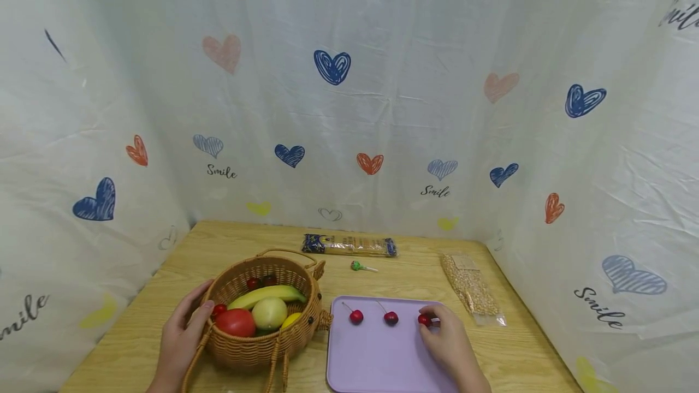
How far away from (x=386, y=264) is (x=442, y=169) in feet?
1.164

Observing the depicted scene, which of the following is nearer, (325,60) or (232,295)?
(325,60)

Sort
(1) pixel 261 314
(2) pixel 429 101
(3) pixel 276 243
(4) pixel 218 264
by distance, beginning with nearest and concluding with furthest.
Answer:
1. (1) pixel 261 314
2. (2) pixel 429 101
3. (4) pixel 218 264
4. (3) pixel 276 243

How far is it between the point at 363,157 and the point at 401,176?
130mm

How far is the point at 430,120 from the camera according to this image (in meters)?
0.603

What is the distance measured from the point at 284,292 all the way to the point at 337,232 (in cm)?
30.5

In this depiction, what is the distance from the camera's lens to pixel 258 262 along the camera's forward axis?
1.901 feet

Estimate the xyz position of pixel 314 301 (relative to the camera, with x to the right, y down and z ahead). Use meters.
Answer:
(-0.074, 0.229, 0.498)

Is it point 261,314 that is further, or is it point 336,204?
point 336,204

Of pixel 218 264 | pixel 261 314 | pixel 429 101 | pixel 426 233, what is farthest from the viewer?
pixel 426 233

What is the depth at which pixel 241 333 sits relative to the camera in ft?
1.587

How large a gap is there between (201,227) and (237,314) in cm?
41.2

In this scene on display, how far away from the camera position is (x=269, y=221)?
33.96 inches

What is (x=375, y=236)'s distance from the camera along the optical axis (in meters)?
0.862

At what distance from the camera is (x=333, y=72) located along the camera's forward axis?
1.728 feet

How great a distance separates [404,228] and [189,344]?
659mm

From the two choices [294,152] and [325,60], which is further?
[294,152]

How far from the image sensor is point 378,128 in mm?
606

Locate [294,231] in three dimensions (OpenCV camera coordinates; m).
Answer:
(-0.193, 0.129, 0.849)

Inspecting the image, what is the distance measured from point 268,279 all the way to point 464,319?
51.2 centimetres

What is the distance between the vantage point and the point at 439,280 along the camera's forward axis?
762 mm

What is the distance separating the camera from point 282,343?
0.428 m

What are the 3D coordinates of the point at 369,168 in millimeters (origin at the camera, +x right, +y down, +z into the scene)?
(48, -84, 691)
